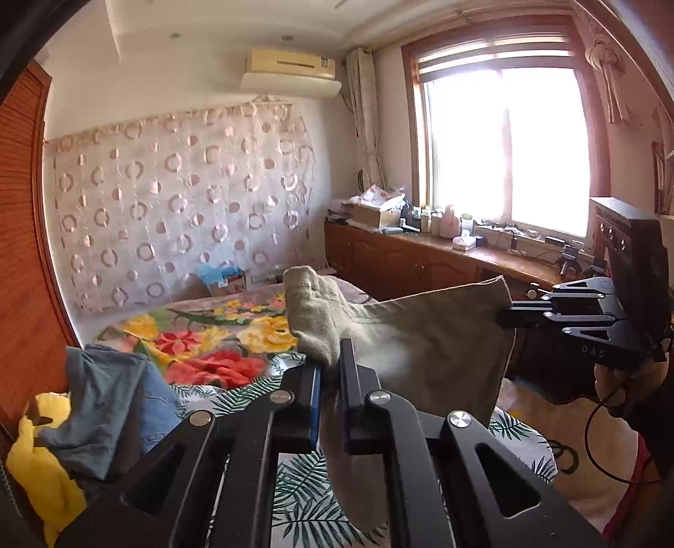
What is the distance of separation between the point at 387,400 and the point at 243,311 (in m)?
1.274

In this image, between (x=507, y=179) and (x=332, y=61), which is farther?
(x=332, y=61)

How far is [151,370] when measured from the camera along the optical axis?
0.318 metres

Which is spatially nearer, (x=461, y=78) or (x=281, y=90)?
(x=461, y=78)

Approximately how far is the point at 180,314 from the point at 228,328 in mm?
298

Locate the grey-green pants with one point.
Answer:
[426, 350]

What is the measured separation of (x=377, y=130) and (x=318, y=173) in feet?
2.086

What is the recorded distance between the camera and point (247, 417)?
6.6cm

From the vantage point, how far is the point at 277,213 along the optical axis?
2024 mm

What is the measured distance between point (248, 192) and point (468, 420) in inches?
81.43

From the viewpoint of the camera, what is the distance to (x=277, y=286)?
4.991 ft

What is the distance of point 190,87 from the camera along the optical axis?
51.87 inches

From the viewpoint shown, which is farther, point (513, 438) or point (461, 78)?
point (461, 78)

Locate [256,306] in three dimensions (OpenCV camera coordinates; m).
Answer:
(-0.390, 0.110, 1.309)

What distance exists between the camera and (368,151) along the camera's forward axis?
1938 mm

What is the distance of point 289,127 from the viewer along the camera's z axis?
1844 millimetres

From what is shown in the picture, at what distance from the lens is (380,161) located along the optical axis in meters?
2.009

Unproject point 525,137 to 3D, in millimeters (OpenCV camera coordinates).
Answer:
(1210, -924, 1100)

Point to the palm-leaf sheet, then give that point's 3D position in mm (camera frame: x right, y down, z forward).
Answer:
(303,489), at (-35, 254, 252)
